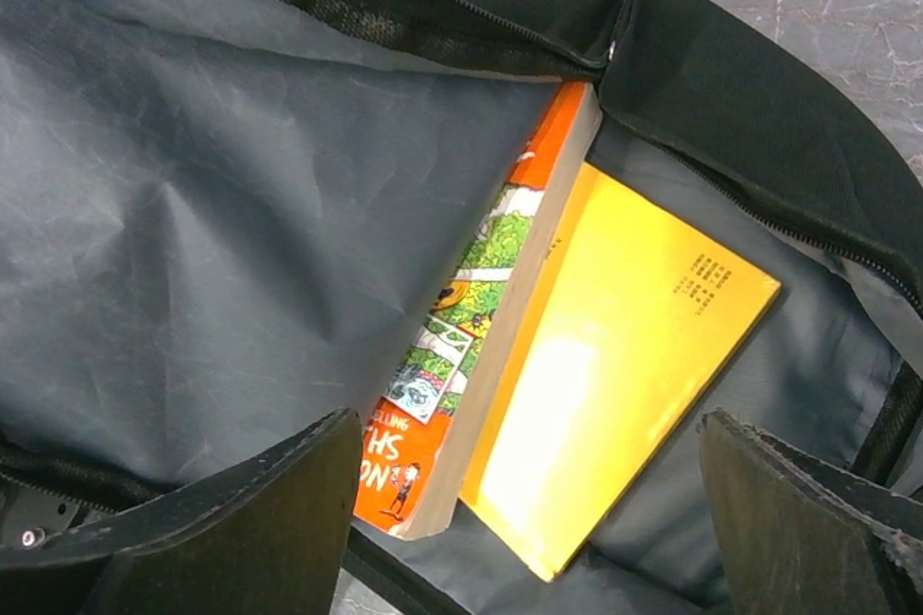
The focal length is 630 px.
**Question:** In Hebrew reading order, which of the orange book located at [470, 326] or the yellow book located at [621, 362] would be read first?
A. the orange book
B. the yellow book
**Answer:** B.

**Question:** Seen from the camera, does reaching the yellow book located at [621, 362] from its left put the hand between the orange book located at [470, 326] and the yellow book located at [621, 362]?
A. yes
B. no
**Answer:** A.

